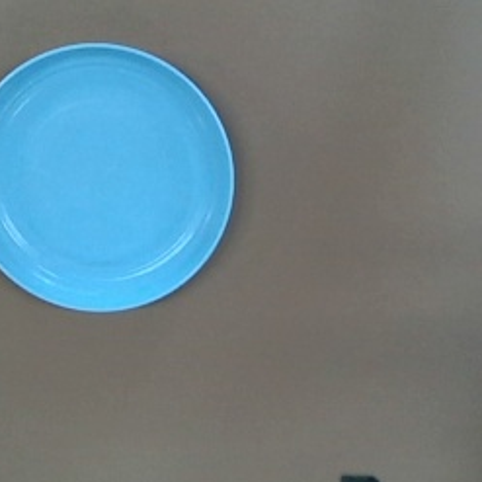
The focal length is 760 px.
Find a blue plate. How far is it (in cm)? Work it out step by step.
Position in the image: (98, 166)
Edges: (2, 81), (194, 273)
Size in the image = sqrt((194 - 2)^2 + (273 - 81)^2) = 272 px
True size ≈ 19.9 cm
Distance = focal length * true size / size in the image = 760 * 19.9 / 272 = 55.6 cm
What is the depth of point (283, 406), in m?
0.611
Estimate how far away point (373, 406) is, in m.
0.610
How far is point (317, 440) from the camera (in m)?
0.617
